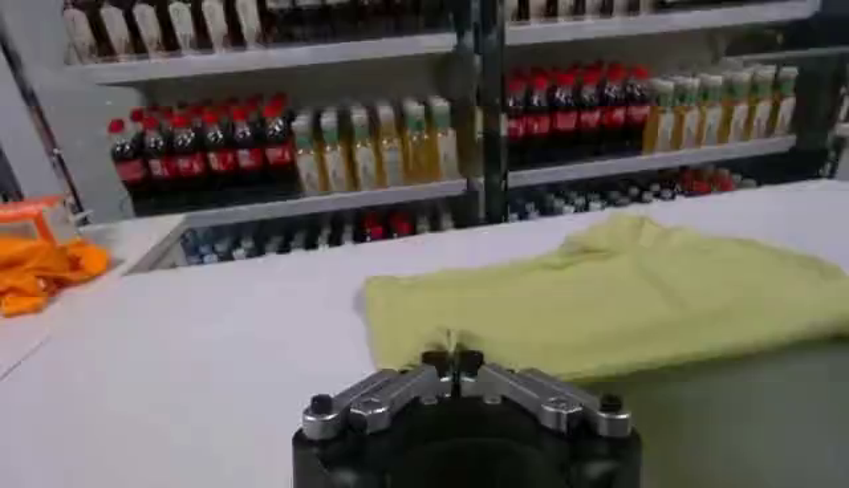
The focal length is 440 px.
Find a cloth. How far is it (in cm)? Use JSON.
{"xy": [624, 300], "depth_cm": 46.4}
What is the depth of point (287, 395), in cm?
36.9
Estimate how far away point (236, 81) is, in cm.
126.2
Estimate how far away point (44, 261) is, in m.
0.61
